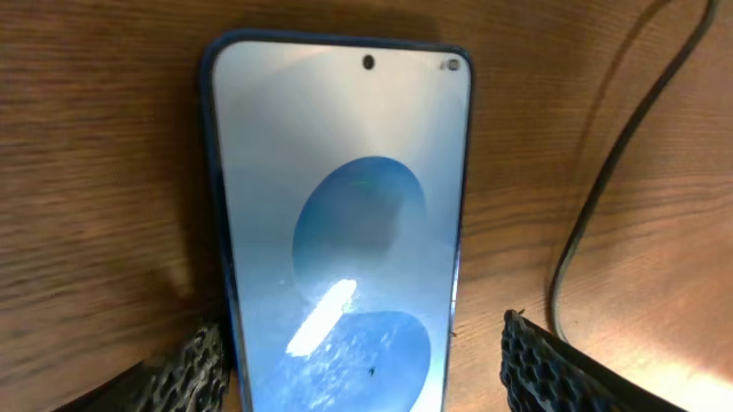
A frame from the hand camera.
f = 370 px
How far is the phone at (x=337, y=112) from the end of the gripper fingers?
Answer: 0.057 meters.
